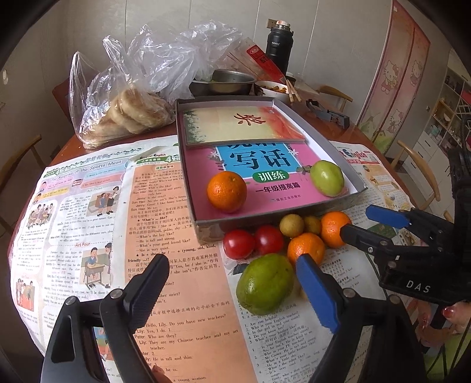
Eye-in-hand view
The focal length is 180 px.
(1) Is the red tomato at column 238, row 242's width bigger than 3 inches?
Solution: Nope
(2) I'm trying to figure out if the metal bowl at column 224, row 85 or the red tomato at column 238, row 242 is closer to the camera. Which?
Solution: The red tomato
